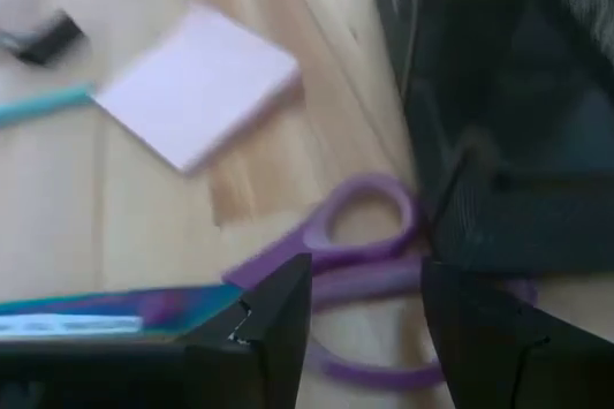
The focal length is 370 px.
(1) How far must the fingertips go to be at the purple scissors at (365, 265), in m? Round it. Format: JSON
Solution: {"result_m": 0.02}
